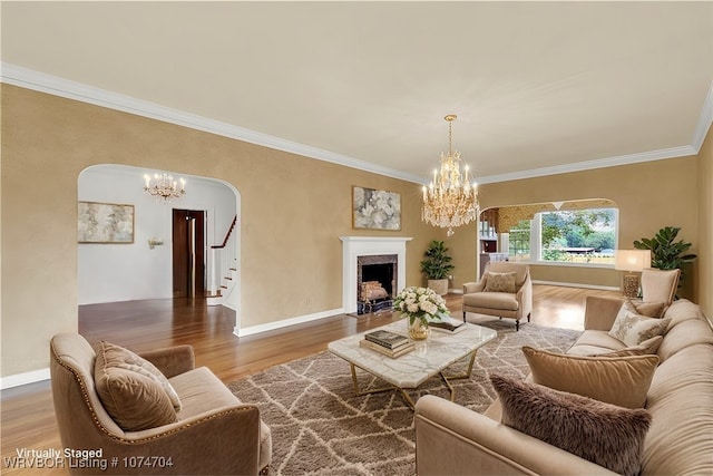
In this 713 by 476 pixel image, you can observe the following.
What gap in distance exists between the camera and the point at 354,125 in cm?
380

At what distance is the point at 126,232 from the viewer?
6.24 metres

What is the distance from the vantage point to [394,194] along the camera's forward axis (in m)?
6.42

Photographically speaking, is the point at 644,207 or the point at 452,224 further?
the point at 644,207

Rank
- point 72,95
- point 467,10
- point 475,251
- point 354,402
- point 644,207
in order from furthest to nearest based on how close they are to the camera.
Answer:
point 475,251, point 644,207, point 72,95, point 354,402, point 467,10

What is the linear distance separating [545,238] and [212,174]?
9627 millimetres

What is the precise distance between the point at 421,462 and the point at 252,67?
295 cm

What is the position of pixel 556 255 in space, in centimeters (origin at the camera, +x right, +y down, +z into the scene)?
(611, 54, 916)

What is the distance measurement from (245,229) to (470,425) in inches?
144

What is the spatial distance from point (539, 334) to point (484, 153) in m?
2.88

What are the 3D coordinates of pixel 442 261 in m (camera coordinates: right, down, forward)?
(2.05, 0.56, 7.12)

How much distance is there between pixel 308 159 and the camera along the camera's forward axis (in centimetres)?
485

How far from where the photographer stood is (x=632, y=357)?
120 centimetres

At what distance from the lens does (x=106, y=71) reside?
263 centimetres

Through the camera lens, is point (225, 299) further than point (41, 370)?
Yes

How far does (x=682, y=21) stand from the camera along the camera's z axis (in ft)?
6.42

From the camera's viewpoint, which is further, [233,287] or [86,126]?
[233,287]

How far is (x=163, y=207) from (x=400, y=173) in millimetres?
5354

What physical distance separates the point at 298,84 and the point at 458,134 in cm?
234

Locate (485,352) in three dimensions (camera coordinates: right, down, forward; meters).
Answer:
(1.47, 1.31, 3.41)

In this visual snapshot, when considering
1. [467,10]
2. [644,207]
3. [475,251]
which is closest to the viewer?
[467,10]

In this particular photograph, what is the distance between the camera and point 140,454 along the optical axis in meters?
1.09

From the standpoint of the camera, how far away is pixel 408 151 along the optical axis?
4.94m
